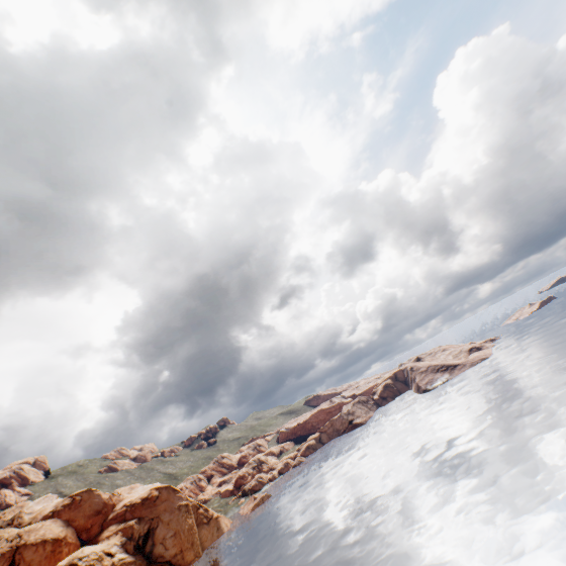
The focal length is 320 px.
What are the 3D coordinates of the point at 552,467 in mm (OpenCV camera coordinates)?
(32405, 22466, 37891)

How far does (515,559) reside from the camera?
92.4 feet

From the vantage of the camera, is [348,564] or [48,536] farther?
[48,536]

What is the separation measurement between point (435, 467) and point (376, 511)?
13044 mm

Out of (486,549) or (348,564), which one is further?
(348,564)

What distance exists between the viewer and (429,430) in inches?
2997

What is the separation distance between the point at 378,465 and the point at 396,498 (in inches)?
832

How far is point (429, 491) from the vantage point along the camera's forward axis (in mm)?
48083

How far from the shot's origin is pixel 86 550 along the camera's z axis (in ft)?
233

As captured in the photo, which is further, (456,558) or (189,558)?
(189,558)

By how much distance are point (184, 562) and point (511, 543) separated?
7770 cm

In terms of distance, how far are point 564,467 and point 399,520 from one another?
863 inches

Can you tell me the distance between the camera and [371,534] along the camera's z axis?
4527 centimetres

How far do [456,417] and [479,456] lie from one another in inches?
1009

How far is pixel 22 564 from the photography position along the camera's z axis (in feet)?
231

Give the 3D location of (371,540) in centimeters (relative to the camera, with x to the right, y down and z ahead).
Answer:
(1238, 3633, 4375)

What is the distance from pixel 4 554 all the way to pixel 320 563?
76280 millimetres

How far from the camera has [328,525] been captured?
5564cm

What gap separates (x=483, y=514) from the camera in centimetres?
3625

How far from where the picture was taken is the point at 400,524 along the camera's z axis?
43.7 m

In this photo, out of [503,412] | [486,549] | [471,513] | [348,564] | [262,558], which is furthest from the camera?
[503,412]

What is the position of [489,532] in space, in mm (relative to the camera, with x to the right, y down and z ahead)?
(21930, 26670, 33150)

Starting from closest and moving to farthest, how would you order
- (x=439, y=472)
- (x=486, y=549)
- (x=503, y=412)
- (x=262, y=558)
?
(x=486, y=549) < (x=439, y=472) < (x=262, y=558) < (x=503, y=412)
